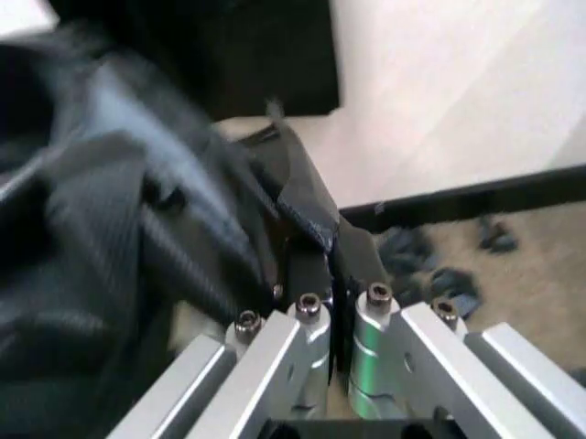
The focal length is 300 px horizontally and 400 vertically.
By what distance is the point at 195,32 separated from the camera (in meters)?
0.32

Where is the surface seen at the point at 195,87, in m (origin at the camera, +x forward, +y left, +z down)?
(0.369, 0.116, -0.127)

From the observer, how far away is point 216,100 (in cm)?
38.4

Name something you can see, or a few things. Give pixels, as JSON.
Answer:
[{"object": "bag", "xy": [311, 209]}]

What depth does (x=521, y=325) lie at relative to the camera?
1.202 feet

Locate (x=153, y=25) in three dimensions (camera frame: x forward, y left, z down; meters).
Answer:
(0.313, 0.144, -0.157)

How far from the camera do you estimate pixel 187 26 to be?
315 mm

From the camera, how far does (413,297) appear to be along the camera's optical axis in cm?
41.8

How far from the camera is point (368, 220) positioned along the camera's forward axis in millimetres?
494

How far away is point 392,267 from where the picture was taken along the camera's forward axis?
0.45 meters

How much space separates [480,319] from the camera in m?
0.38
